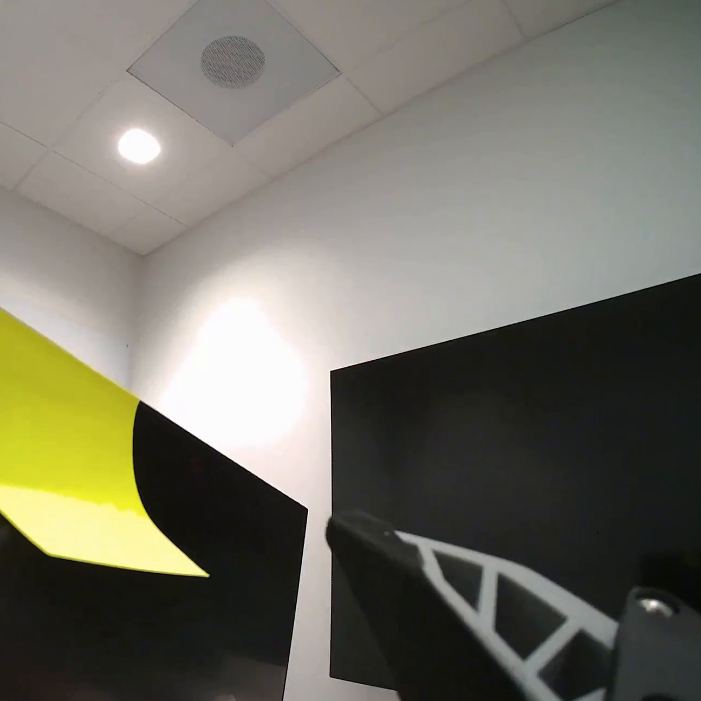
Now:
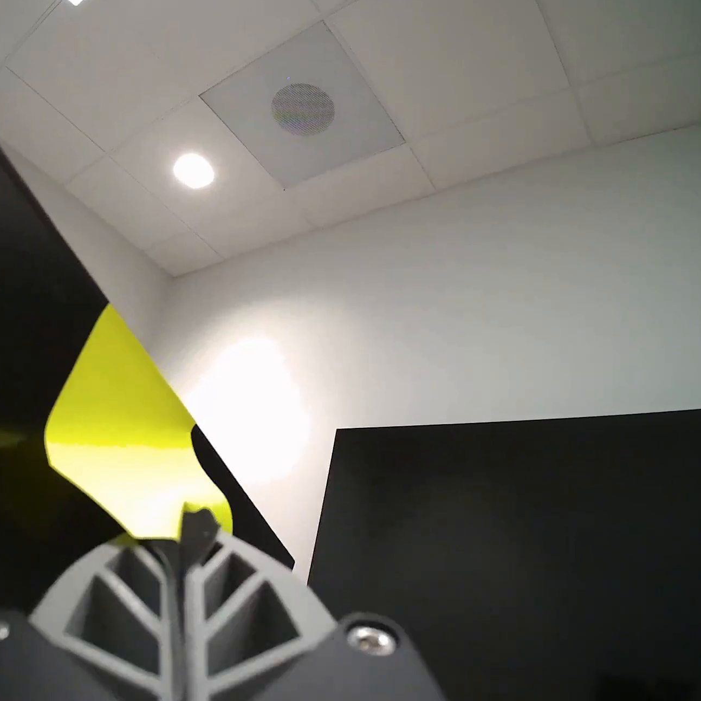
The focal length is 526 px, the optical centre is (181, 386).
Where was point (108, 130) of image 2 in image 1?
[44, 125]
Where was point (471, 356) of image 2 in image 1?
[448, 273]
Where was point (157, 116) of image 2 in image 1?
[90, 101]
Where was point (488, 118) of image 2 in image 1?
[417, 33]
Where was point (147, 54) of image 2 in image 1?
[66, 42]
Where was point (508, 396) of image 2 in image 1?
[492, 304]
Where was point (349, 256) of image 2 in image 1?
[309, 199]
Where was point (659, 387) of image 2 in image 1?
[638, 265]
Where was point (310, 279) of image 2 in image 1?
[276, 230]
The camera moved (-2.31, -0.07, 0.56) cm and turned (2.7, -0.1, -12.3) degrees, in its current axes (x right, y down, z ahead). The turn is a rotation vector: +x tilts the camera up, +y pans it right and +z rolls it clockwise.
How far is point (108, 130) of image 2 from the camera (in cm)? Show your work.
Match in image 1: (44, 125)
Lens distortion: too large to triangulate
Estimated depth ~ 236.6 cm
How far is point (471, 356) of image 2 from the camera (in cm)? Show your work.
Match in image 1: (448, 273)
Lens distortion: too large to triangulate
Estimated depth ~ 166.7 cm
